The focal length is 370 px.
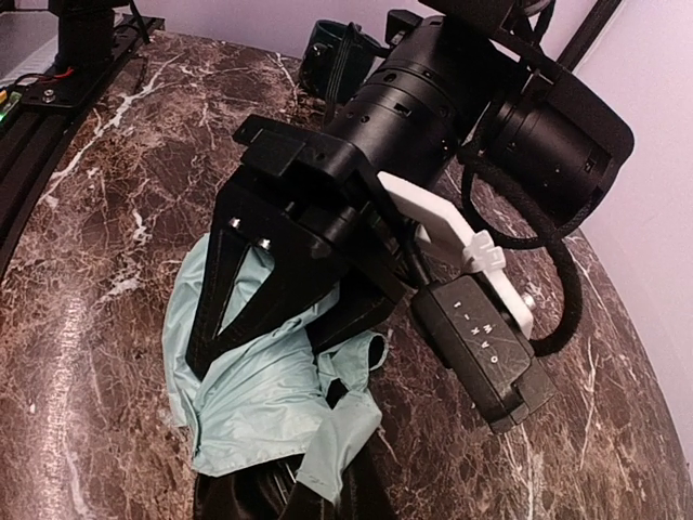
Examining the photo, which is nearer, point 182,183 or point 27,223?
point 27,223

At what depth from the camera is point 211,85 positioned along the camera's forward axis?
369 mm

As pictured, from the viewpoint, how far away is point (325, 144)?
114 millimetres

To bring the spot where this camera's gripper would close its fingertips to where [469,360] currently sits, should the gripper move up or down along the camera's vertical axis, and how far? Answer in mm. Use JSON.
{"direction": "up", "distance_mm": 24}

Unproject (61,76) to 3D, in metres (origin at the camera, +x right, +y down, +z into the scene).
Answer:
(-0.273, -0.183, 0.265)

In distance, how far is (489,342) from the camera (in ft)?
0.322

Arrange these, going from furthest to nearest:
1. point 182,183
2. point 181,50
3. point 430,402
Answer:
point 181,50
point 182,183
point 430,402

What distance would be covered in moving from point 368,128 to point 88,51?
13.31 inches

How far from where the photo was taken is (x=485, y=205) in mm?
429

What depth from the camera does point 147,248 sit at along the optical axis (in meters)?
0.218

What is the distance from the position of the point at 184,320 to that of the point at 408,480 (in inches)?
6.06

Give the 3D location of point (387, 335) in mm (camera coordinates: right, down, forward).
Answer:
(35, 51, 250)

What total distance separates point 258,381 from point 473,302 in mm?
79

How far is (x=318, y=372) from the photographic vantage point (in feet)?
0.511

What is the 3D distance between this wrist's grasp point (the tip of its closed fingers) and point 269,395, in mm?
39

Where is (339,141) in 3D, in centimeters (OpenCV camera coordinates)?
(0.1, -3.7, 11.1)

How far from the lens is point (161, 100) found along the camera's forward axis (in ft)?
1.050

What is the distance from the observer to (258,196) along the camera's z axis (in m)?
0.134

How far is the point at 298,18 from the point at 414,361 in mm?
525

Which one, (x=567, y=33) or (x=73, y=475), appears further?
(x=567, y=33)

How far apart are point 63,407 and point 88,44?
33.9 centimetres

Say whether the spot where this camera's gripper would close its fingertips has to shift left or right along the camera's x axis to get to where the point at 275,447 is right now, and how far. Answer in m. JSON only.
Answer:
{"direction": "left", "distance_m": 0.021}

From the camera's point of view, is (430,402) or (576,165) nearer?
(576,165)

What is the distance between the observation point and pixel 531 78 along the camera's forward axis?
13.9 cm

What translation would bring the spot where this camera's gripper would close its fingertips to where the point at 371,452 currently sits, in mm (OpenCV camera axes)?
(20, 57, 99)

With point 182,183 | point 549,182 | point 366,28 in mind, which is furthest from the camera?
point 366,28

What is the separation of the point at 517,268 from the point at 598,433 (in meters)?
0.197
